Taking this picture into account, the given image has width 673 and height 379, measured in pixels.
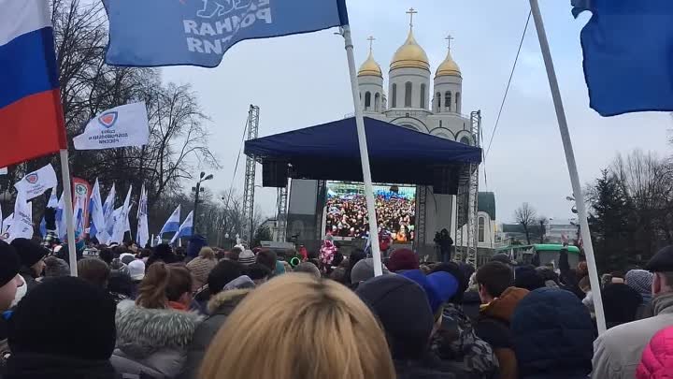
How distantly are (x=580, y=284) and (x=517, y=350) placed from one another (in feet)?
14.7

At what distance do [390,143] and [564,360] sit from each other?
16.8 meters

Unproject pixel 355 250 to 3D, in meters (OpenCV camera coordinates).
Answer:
(0.27, 0.87, 9.55)

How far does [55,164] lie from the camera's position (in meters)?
31.2

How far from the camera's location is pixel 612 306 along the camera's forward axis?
5609 mm

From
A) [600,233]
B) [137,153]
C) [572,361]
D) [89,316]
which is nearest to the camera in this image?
[89,316]

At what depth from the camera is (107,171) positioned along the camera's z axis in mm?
34625

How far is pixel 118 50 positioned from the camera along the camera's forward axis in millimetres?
4859

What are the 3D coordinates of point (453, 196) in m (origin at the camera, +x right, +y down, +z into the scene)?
(6.21, 0.40, 35.38)

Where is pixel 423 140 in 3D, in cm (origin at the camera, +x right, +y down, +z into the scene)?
(249, -138, 1903)

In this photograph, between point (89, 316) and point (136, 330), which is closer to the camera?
point (89, 316)

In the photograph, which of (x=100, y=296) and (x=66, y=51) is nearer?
(x=100, y=296)

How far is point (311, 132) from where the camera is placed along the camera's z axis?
18875mm

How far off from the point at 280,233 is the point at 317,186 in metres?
5.32

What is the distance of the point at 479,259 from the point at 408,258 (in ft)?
138

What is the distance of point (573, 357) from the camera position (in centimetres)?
273

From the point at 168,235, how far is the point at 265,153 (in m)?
23.9

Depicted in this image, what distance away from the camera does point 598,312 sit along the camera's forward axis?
12.0ft

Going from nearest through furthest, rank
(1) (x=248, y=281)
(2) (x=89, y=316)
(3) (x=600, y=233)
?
(2) (x=89, y=316) < (1) (x=248, y=281) < (3) (x=600, y=233)

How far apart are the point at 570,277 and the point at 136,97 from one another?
29.3m

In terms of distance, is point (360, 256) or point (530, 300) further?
point (360, 256)

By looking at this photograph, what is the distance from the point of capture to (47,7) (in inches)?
167

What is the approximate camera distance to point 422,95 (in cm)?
5728
